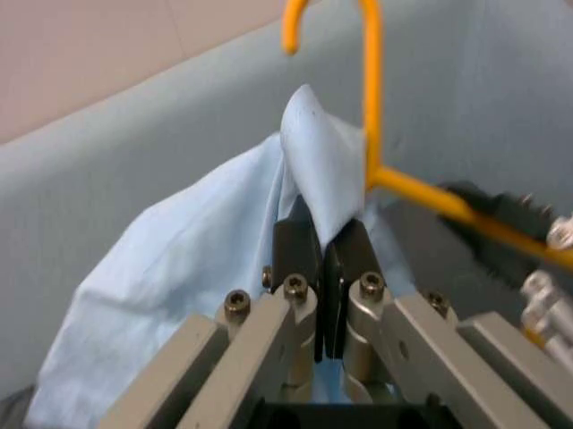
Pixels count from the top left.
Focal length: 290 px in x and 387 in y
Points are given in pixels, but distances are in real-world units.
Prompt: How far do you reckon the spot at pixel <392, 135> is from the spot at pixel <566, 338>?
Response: Close to 55.1 cm.

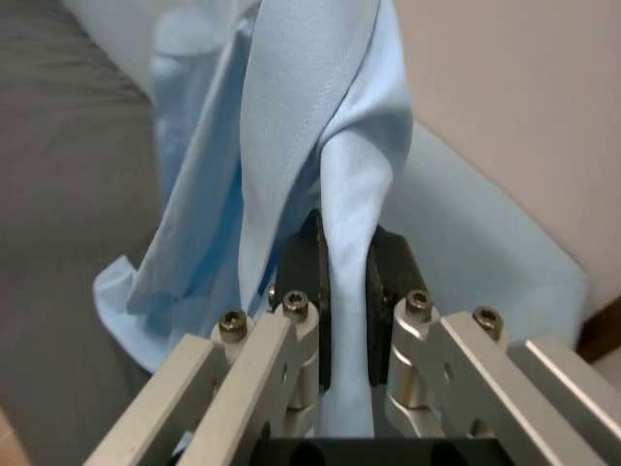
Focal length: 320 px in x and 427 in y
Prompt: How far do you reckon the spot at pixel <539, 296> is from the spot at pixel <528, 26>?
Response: Close to 34.8 cm.

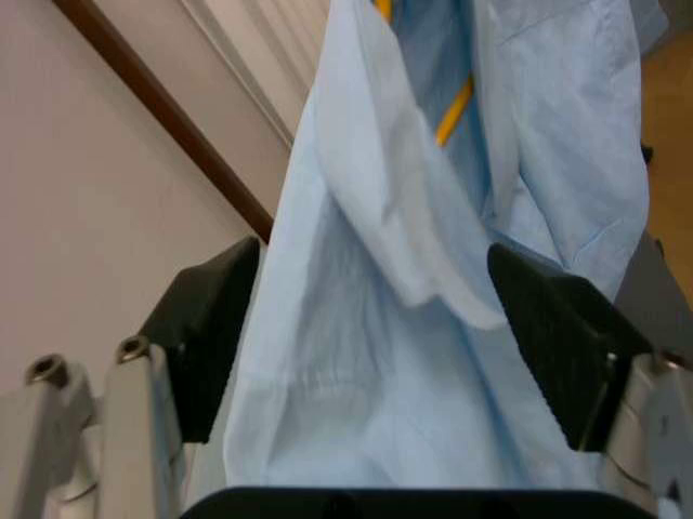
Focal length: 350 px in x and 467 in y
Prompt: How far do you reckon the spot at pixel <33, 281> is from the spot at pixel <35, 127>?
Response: Close to 19.5 cm.

